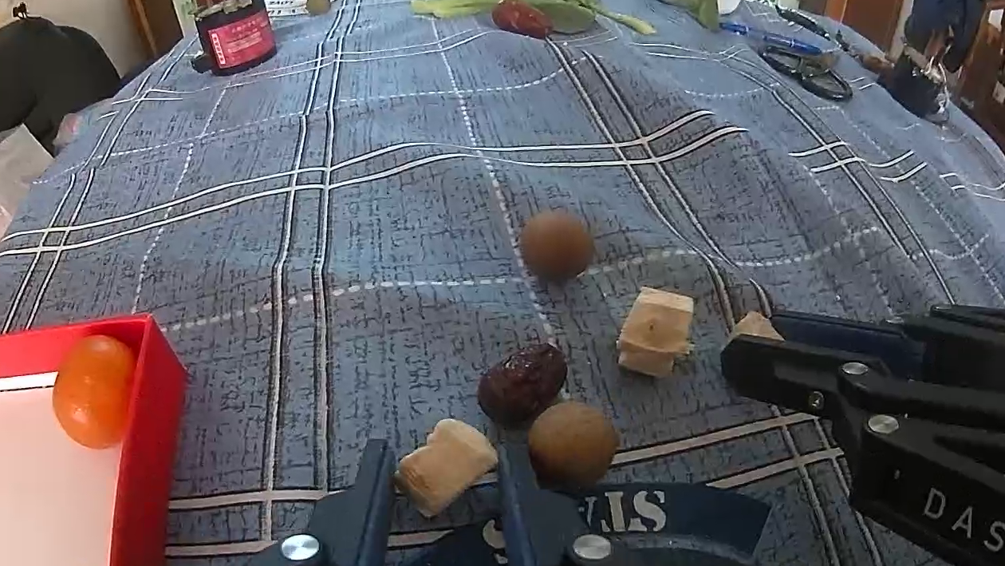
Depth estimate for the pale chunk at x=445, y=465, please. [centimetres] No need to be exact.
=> Roughly 11 cm.
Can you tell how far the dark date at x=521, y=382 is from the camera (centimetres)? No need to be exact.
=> Roughly 13 cm.
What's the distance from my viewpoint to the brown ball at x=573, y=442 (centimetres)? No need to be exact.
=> Roughly 11 cm.
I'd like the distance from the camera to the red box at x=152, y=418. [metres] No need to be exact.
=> Roughly 0.12 m.
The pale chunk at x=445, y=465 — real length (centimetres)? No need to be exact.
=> Roughly 2 cm.
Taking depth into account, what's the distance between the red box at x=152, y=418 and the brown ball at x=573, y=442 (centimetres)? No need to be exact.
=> Roughly 11 cm.
